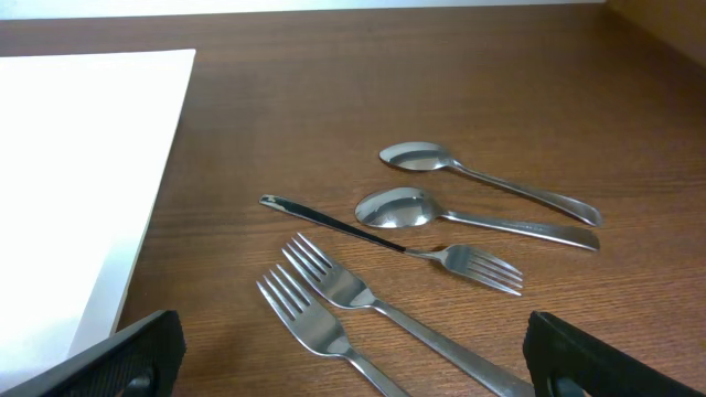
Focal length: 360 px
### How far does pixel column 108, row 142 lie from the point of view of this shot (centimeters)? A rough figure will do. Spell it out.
thirty-three centimetres

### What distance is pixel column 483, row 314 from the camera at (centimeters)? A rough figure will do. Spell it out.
twenty-three centimetres

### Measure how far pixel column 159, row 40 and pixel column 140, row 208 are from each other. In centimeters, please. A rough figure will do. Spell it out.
thirty-six centimetres

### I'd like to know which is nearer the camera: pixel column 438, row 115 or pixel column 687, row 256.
pixel column 687, row 256

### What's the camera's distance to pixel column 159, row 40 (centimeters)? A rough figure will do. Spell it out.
forty-seven centimetres

